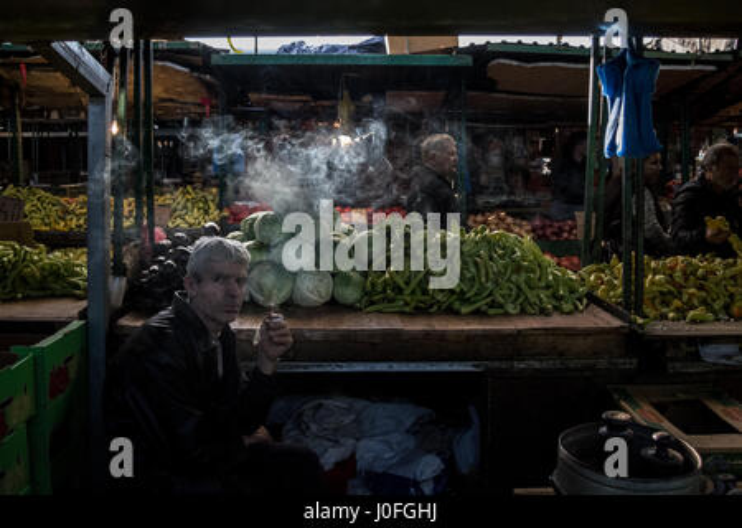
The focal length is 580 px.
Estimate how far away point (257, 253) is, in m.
4.07
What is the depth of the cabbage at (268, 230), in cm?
407.8
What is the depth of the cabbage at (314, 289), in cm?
388.7
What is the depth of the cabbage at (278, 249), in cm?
403.5
